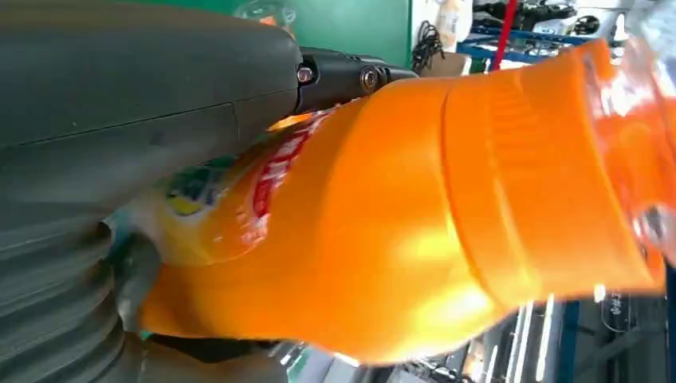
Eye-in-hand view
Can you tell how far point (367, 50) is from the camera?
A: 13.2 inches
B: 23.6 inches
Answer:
B
